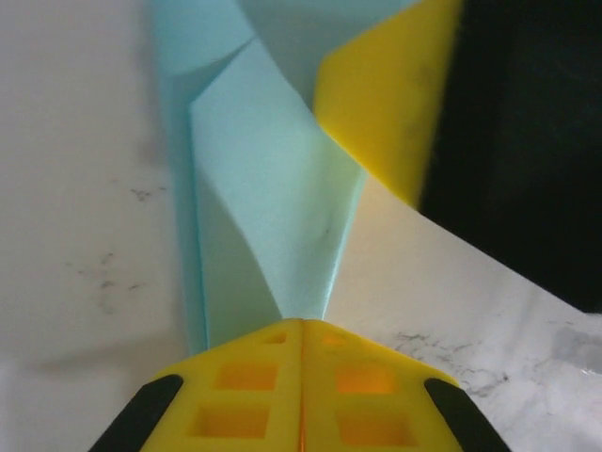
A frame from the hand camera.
Query: Estimate the camera's range to the spot at pixel <15, 69>. Measure in inches. Digits only.
Result: 2.4
Query: what depth is the spot at pixel <79, 395> at
Measure in inches. Digits only.
Result: 2.9
Query: What depth would a depth sensor at the camera report for the spot at pixel <126, 50>? Measure in inches. Digits only.
Result: 2.8
Query: Not the pixel distance, the real one: how far is the spot at pixel <375, 241> from the spot at pixel <15, 69>? Measure in inches. Digits only.
Result: 3.5
Query: Say the depth of the spot at pixel <169, 176>. Measure in inches. Digits only.
Result: 3.0
